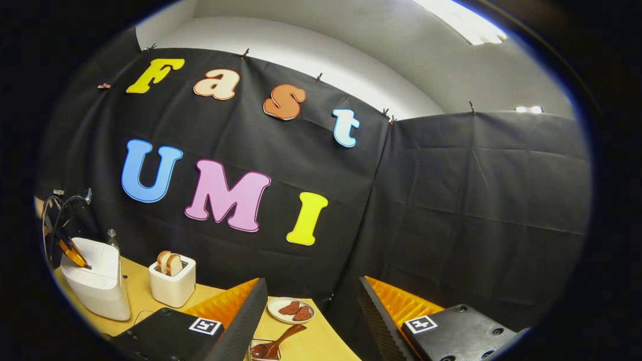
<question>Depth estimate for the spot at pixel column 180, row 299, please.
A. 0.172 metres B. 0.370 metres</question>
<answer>B</answer>
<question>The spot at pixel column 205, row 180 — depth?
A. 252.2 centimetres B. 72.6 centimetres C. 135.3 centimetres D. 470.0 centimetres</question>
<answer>B</answer>
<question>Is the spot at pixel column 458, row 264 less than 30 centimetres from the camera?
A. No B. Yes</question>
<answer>A</answer>
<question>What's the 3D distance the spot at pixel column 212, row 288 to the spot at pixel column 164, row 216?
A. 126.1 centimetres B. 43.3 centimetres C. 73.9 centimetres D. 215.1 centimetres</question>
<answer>B</answer>
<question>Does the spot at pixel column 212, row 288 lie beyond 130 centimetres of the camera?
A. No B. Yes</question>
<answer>A</answer>
